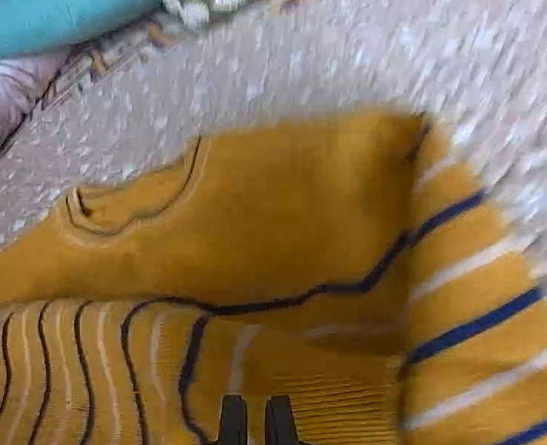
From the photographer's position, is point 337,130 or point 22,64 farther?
point 22,64

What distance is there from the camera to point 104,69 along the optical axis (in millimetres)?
648

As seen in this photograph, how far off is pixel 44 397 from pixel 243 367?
124 mm

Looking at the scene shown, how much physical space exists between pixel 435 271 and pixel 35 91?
2.459ft

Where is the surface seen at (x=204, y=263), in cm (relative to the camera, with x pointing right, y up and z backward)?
(-3.8, -2.3, -25.0)

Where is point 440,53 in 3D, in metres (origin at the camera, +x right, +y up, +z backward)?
(0.129, 0.134, -0.319)

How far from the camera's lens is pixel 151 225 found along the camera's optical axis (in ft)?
0.943

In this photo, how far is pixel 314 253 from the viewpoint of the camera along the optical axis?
0.724ft

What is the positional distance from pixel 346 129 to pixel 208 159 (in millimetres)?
100

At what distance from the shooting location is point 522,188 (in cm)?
21.2

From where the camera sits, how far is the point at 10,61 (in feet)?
2.061

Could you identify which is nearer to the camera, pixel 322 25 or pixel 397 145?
pixel 397 145

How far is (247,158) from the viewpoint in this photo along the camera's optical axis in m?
0.286

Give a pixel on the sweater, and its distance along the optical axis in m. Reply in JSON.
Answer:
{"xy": [478, 372], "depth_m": 0.141}

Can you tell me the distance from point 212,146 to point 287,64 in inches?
5.24

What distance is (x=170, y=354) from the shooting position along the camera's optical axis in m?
0.203

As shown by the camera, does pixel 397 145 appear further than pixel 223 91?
No

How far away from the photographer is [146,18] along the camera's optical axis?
0.767m
